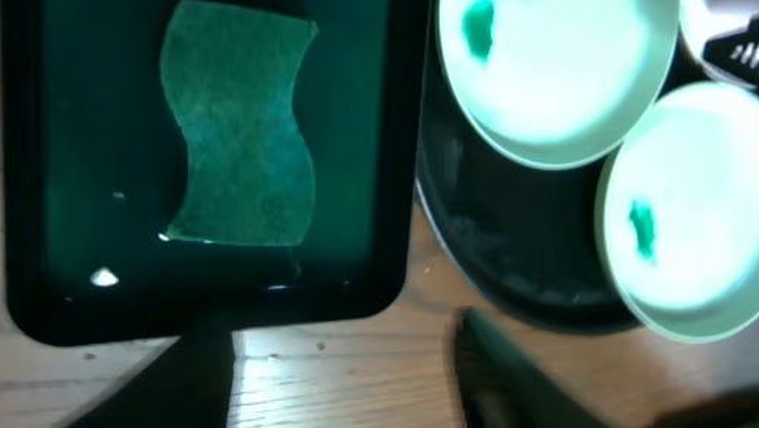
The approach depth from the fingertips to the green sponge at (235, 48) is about 15.3 cm.
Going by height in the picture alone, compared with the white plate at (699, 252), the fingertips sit lower.
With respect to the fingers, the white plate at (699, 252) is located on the right.
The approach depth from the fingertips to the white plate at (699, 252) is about 23.3 cm.
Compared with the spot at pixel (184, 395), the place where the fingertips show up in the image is higher.
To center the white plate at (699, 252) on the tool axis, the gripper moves 27.4 cm to the right and 15.8 cm down.
